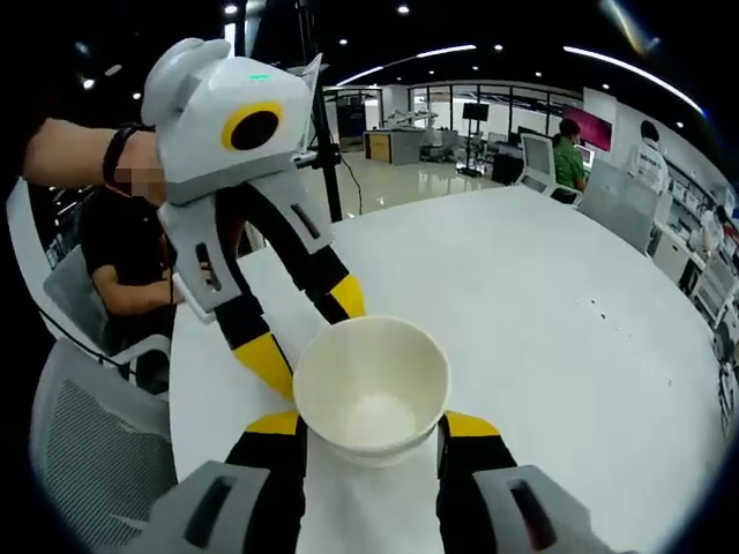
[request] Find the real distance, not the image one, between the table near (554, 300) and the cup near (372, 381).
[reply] 13.0 inches.
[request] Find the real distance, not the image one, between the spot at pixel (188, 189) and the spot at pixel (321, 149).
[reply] 23.5 inches.
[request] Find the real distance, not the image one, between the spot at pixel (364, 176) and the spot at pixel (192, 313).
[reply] 155.3 inches.
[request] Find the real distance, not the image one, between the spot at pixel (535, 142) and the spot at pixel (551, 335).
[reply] 71.6 inches.
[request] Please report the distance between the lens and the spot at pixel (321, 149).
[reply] 22.2 inches.
